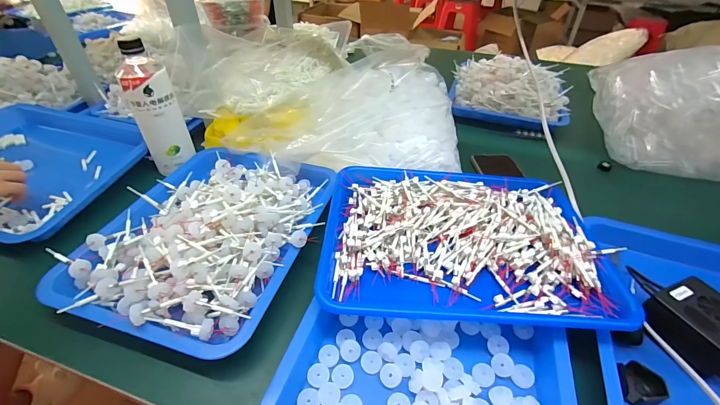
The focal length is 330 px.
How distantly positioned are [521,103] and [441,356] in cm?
59.8

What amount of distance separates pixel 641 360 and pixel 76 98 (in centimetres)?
109.0

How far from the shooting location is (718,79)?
0.596 m

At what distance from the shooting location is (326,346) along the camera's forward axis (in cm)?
34.5

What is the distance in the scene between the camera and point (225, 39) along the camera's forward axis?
0.652 metres

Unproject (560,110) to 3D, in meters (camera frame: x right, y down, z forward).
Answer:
(0.445, -0.204, 0.734)

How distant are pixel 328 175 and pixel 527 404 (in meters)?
0.388

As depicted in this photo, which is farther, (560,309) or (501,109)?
(501,109)

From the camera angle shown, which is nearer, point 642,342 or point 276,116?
point 642,342

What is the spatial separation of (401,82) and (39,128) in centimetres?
70.5

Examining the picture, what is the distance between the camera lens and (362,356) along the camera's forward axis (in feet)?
1.115

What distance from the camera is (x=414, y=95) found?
22.87 inches

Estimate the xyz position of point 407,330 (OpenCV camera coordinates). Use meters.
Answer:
(0.052, 0.139, 0.359)

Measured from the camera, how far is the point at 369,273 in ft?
1.238

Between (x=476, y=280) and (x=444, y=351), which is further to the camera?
(x=476, y=280)

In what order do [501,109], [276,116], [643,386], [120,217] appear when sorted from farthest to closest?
[501,109], [276,116], [120,217], [643,386]

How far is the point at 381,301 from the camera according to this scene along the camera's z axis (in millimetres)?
359

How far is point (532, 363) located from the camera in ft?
1.129

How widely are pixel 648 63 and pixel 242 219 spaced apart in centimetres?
90.5

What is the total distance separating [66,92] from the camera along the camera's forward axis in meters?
0.728

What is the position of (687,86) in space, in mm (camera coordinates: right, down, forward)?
(619, -220, 623)

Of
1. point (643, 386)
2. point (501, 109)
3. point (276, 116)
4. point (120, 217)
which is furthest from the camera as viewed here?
point (501, 109)

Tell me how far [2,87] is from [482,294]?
1000 millimetres
